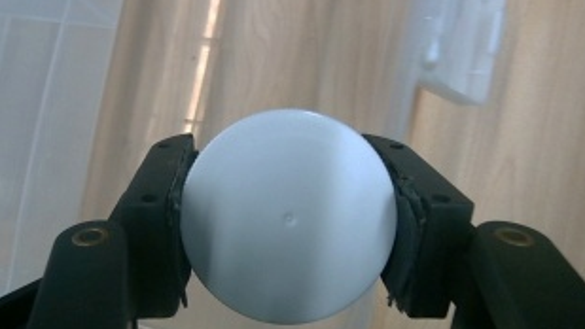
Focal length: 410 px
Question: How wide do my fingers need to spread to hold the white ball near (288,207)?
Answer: The white ball near (288,207) measures 1.8 inches across.

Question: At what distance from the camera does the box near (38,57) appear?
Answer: The box near (38,57) sits 11.4 inches from the camera.

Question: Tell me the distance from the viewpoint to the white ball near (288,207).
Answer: The range from the camera to the white ball near (288,207) is 3.4 inches.

